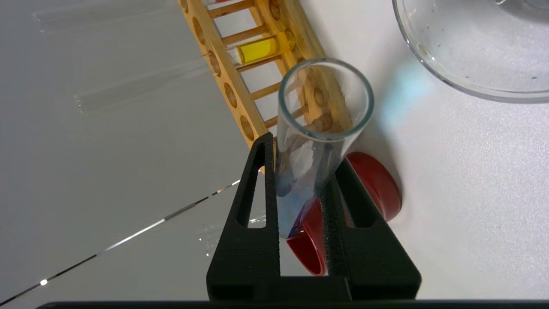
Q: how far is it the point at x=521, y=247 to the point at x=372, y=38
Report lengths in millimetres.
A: approx. 157 mm
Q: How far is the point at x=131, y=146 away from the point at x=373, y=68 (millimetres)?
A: approx. 334 mm
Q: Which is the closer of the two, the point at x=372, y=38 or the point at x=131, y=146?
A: the point at x=372, y=38
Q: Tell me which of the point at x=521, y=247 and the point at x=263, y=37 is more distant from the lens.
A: the point at x=263, y=37
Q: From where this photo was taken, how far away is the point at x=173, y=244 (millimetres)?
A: approx. 389 mm
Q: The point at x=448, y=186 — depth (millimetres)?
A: approx. 186 mm
